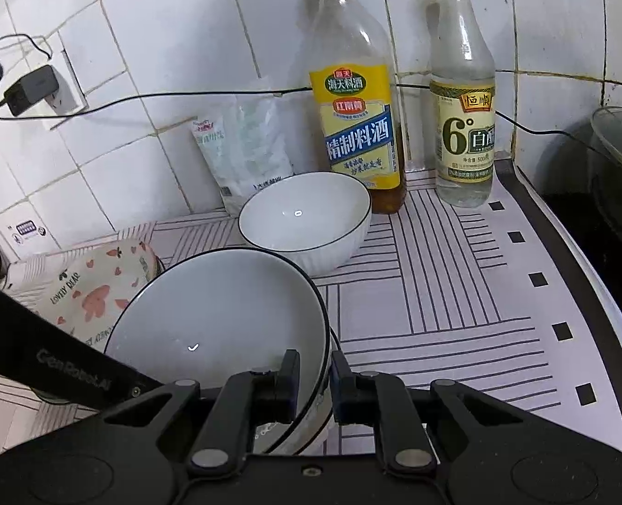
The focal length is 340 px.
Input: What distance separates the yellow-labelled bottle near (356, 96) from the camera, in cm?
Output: 29.0 cm.
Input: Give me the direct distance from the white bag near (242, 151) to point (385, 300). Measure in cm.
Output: 21.9 cm.
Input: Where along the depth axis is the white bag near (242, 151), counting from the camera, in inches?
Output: 14.3 in.
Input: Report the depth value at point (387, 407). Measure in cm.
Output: 7.4 cm.
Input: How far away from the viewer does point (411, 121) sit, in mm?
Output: 382 mm.
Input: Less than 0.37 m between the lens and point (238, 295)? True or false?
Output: True.
